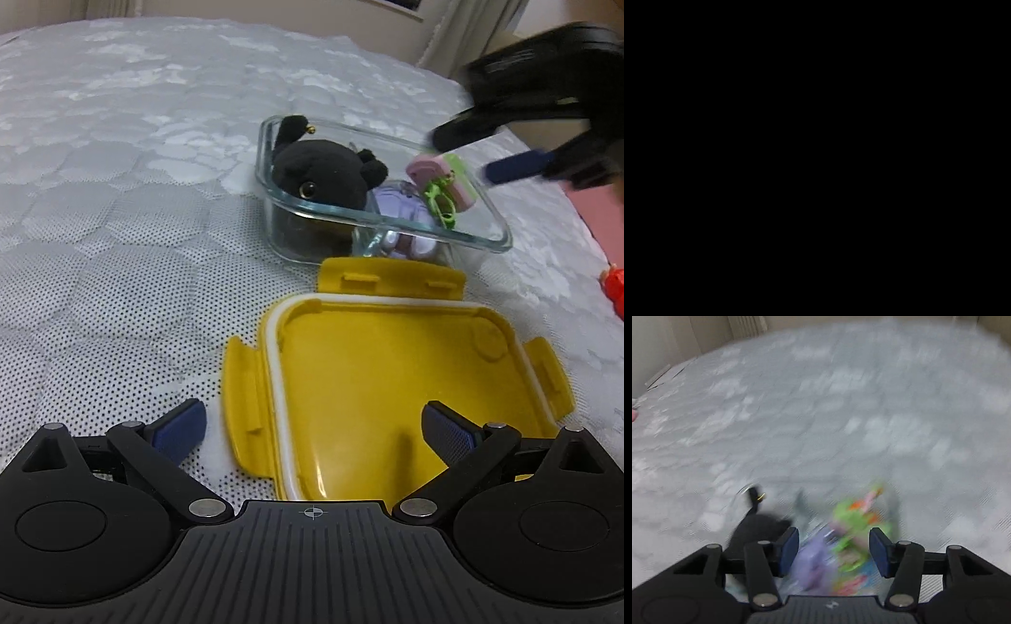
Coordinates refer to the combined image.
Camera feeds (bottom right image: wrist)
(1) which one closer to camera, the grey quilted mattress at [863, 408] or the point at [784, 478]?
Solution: The point at [784, 478].
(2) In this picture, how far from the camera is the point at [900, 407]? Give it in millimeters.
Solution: Around 408 mm.
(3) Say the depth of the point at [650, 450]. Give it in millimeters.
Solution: Around 511 mm.
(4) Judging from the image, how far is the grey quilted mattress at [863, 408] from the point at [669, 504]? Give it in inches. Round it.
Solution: Around 16 in.
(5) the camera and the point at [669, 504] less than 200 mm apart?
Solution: No.
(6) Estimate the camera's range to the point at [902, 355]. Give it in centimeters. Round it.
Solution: Around 58 cm.
